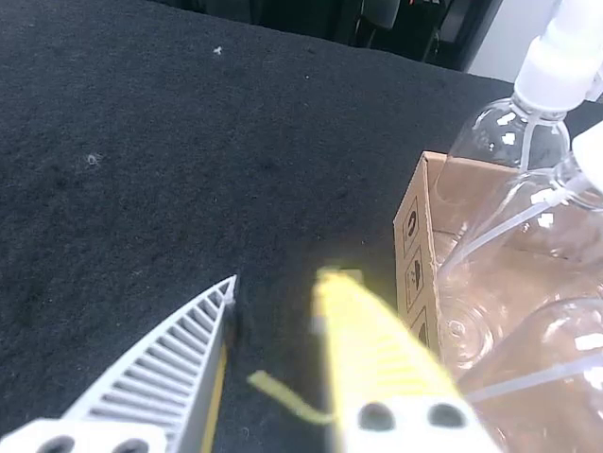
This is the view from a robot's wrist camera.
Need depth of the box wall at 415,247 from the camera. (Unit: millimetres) 204 mm or so.
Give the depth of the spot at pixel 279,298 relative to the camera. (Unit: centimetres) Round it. About 22 cm from the camera.
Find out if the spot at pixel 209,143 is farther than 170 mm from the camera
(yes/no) yes
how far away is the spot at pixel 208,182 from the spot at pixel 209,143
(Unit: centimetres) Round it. About 4 cm, straight-line.
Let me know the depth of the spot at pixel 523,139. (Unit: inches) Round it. The spot at pixel 523,139 sits about 6 in away.
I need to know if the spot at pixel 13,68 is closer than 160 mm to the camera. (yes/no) no
